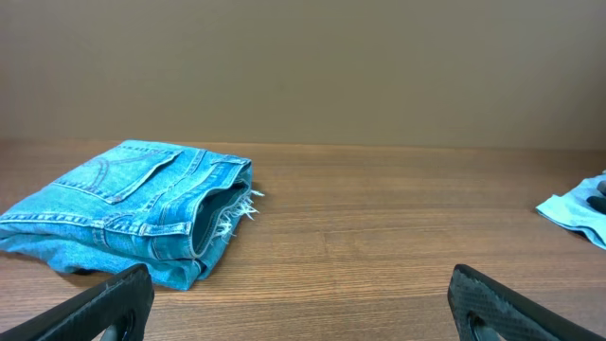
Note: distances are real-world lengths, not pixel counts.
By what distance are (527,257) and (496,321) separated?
1.304 feet

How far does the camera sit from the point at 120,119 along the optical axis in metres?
0.564

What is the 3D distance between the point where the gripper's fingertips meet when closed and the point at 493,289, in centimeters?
5.2

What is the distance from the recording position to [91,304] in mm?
68

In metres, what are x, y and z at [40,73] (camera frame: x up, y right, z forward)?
(0.164, -0.442, 0.509)

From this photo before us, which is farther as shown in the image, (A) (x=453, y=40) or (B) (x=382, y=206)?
(A) (x=453, y=40)

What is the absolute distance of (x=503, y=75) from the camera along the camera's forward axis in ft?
2.027

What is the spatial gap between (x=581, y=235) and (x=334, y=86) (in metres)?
0.449

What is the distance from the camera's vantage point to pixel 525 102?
65.6 centimetres

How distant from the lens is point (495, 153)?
67.9cm

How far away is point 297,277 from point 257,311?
0.057 meters

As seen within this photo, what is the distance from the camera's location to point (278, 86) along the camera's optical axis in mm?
571

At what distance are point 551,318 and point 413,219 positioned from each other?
389mm

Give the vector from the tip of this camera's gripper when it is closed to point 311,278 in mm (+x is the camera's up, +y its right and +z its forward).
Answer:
(-80, 9, 229)

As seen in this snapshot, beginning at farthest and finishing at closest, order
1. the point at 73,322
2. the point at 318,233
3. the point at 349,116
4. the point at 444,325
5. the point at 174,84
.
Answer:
the point at 349,116 > the point at 174,84 > the point at 318,233 > the point at 444,325 > the point at 73,322

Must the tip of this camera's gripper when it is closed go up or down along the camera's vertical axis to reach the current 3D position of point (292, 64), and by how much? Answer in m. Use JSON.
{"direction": "up", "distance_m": 0.226}

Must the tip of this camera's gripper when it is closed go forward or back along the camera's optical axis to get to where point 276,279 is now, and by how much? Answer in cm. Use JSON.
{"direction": "forward", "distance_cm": 22.5}

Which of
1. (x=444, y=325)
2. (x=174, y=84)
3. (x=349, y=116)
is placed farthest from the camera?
(x=349, y=116)

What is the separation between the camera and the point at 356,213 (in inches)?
17.15

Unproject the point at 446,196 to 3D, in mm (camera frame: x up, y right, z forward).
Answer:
(-41, 232, 500)

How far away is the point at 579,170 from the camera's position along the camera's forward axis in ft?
2.085

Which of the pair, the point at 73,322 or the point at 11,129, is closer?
the point at 73,322

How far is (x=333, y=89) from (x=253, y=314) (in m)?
0.433

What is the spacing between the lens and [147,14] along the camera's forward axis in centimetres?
48.6

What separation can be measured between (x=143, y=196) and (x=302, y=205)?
205mm

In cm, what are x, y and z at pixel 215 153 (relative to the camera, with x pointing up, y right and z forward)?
(2.5, -12.9, 44.7)
